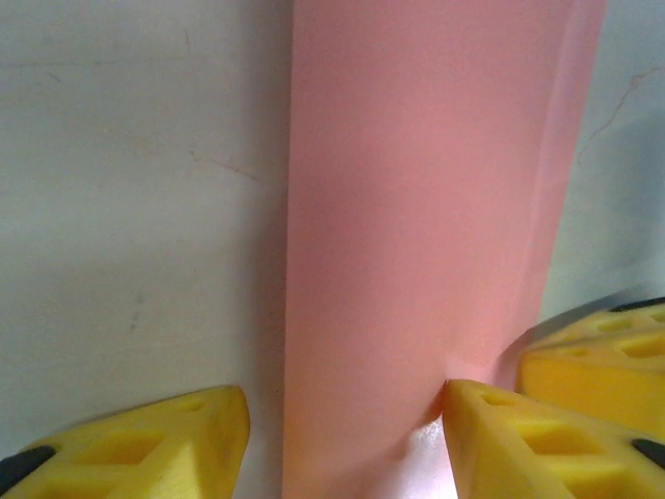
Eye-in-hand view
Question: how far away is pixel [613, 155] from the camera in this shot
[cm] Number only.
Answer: 12.5

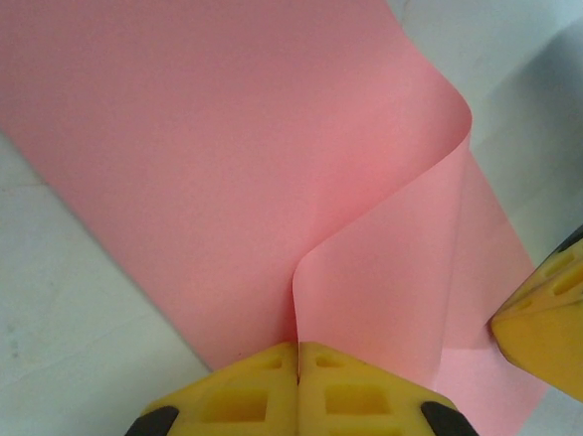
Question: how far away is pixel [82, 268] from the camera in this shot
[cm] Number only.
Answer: 8.4

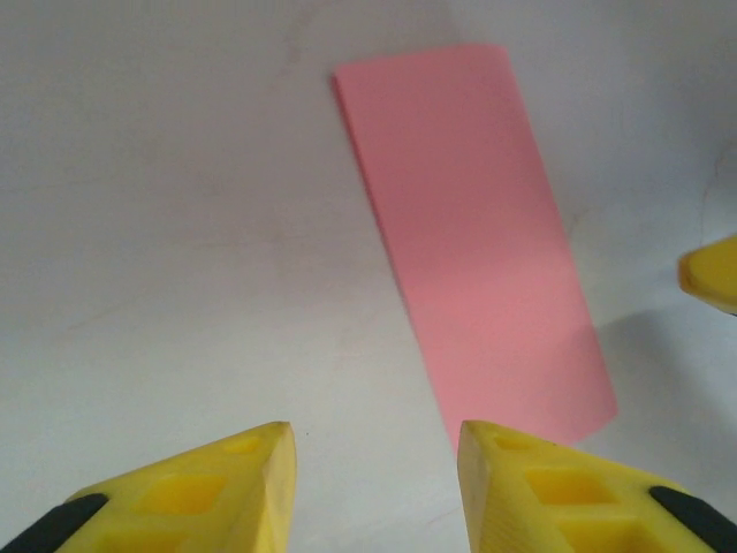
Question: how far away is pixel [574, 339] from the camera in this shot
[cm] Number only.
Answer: 23.1

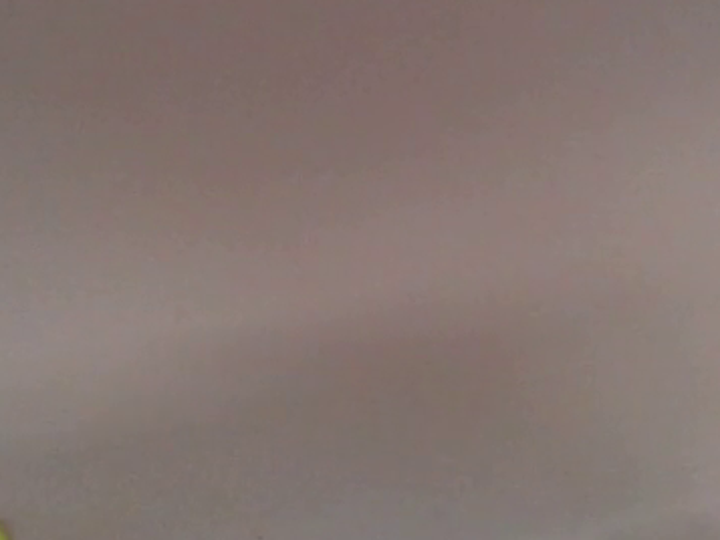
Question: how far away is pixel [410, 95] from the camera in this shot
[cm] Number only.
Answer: 9.3

